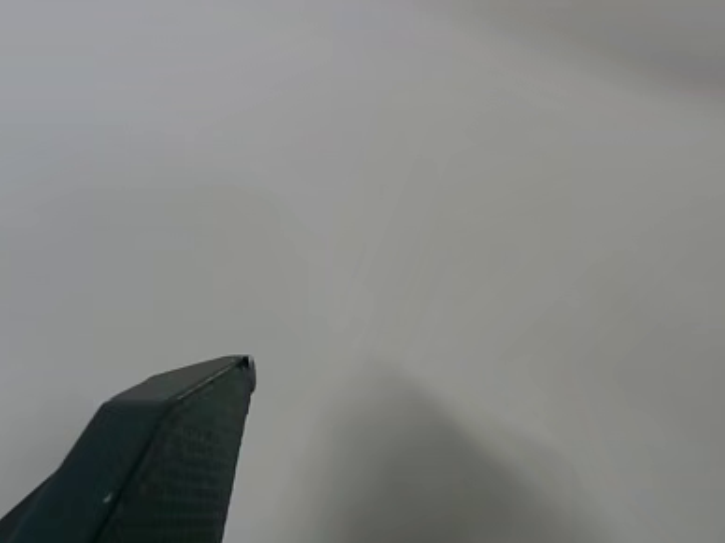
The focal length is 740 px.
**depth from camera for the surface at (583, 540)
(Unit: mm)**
The camera is 114mm from the surface at (583, 540).

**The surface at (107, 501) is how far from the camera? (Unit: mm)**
Depth: 64mm.

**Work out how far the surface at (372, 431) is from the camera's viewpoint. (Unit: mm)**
Approximately 134mm.

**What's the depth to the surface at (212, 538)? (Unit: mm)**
Roughly 84mm from the viewpoint.

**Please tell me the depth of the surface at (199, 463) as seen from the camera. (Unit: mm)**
The depth is 82mm.

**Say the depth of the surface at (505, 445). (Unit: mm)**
Close to 130mm.

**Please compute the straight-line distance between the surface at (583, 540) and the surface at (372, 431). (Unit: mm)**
roughly 42mm

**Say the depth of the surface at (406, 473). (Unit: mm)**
Roughly 127mm from the viewpoint.

